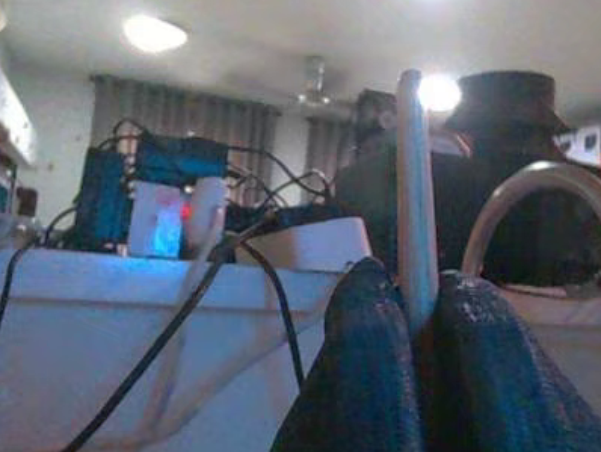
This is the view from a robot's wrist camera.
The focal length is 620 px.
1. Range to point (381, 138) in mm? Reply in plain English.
739 mm or so.
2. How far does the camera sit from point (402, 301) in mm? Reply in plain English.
Maybe 87 mm.
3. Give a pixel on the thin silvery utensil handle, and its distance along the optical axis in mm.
(409, 188), 97 mm
